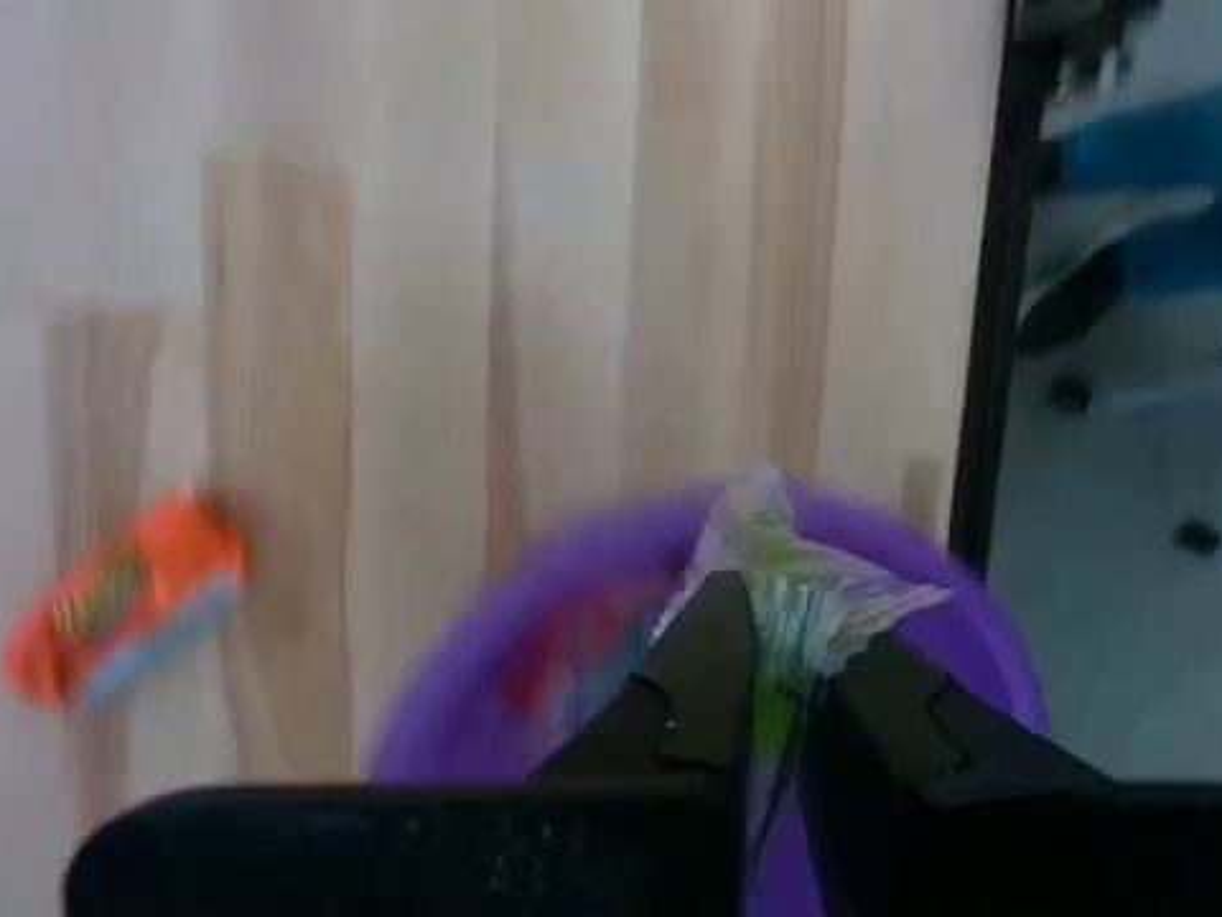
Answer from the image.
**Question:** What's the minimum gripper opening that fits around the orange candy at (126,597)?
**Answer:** 1.7 inches

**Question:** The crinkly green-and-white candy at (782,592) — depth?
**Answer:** 3.8 inches

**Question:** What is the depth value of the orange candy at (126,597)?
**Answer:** 9.8 inches

